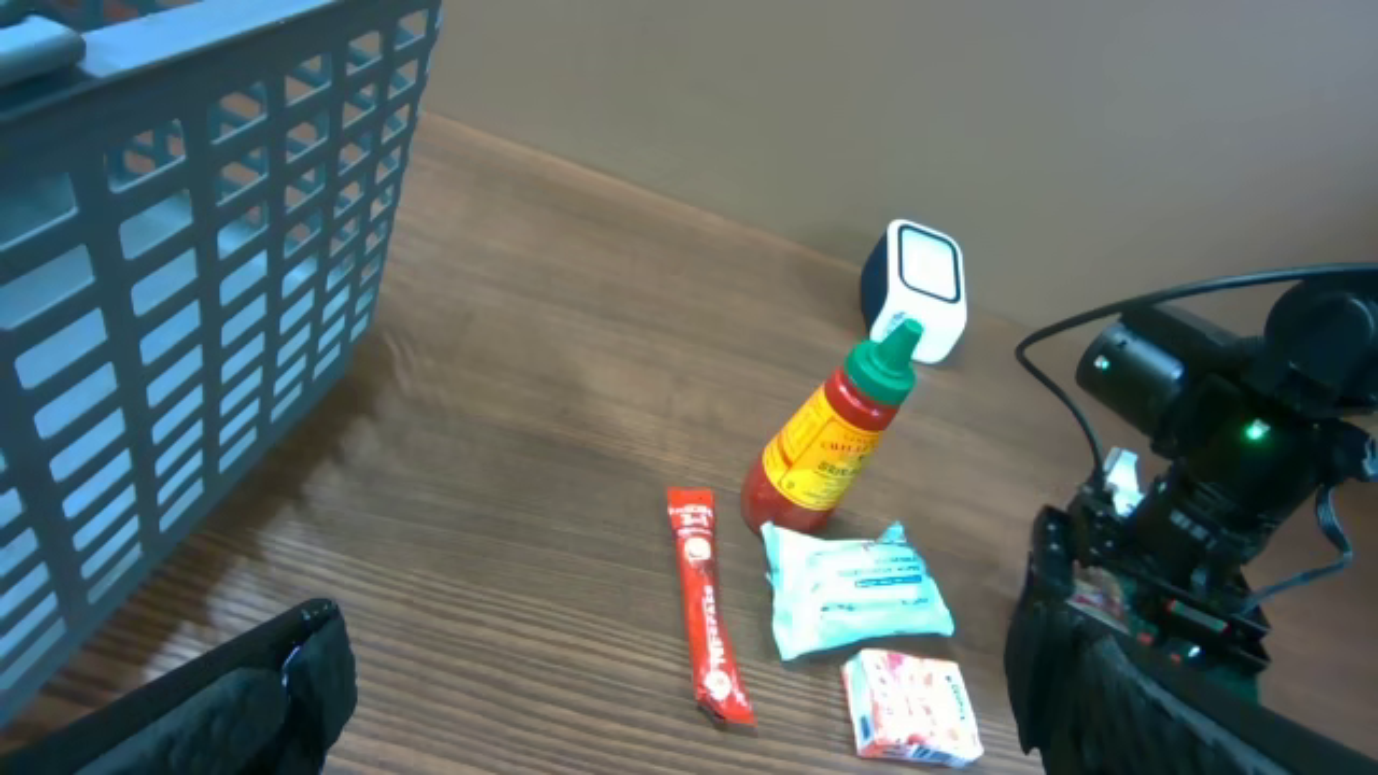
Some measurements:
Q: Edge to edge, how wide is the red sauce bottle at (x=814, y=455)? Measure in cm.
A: 4.8
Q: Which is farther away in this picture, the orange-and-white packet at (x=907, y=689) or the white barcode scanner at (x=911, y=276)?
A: white barcode scanner
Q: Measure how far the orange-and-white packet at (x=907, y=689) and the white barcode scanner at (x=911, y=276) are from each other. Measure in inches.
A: 16.1
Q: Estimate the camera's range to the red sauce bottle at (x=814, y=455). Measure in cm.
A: 43.1
